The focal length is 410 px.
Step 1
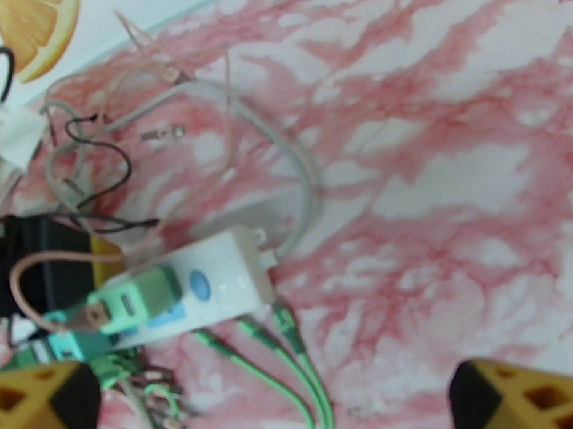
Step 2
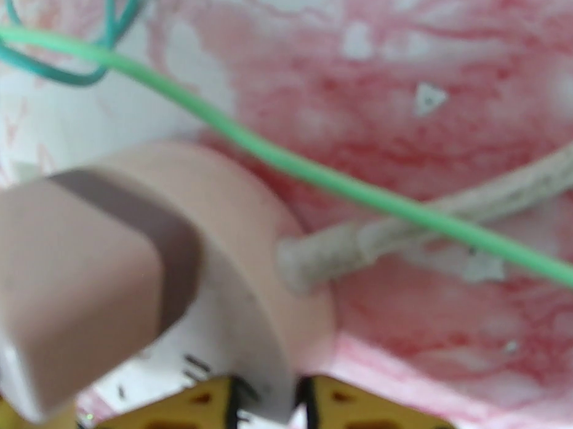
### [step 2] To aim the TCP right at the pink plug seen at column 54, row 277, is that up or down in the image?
up

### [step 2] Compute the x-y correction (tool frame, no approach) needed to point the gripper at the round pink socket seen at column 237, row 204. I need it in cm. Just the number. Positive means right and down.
[-1.1, -4.2]

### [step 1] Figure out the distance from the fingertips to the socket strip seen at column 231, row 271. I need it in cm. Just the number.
16.2

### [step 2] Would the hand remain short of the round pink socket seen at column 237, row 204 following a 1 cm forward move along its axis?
yes

